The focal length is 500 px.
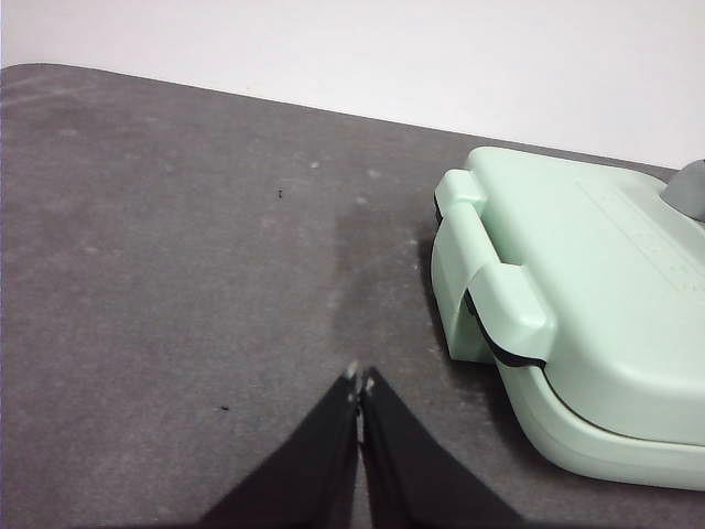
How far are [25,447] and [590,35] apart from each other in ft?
2.404

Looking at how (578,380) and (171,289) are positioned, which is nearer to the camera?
(578,380)

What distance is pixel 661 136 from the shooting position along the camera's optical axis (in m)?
0.738

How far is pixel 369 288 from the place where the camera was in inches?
13.97

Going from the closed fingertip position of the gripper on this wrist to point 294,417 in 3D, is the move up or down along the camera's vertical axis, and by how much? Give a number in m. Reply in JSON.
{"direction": "down", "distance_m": 0.046}

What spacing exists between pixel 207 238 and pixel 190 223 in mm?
25

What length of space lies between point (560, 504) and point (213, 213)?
12.21 inches

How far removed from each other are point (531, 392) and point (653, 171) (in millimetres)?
601

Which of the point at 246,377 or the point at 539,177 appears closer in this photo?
the point at 246,377

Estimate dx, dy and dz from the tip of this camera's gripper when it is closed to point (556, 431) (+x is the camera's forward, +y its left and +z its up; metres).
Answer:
(0.096, -0.085, -0.043)

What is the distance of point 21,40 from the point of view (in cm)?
62.3

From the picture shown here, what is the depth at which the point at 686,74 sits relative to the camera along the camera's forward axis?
0.690 metres

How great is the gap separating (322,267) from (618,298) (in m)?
0.200

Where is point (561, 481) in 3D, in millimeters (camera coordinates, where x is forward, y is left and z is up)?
(248, -99, -106)

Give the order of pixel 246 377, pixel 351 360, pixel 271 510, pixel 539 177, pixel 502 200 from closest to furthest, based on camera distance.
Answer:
pixel 271 510 < pixel 246 377 < pixel 351 360 < pixel 502 200 < pixel 539 177

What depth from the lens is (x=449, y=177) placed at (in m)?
0.352

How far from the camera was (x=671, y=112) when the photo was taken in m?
0.719

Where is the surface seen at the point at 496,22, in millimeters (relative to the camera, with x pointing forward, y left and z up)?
(643, -173, 310)

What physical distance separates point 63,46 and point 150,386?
1.883 feet

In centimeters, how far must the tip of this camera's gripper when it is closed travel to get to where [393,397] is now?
2.2

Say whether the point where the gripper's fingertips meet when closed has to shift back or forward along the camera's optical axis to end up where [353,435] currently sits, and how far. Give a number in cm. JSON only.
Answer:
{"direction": "back", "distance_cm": 2.4}

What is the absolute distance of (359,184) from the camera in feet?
1.642

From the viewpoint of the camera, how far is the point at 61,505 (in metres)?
0.194

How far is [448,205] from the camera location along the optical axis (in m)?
0.334

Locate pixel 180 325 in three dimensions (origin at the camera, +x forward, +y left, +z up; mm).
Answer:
(289, 104, -35)

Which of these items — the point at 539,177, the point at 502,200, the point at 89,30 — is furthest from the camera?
the point at 89,30

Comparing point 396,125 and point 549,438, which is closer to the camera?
point 549,438
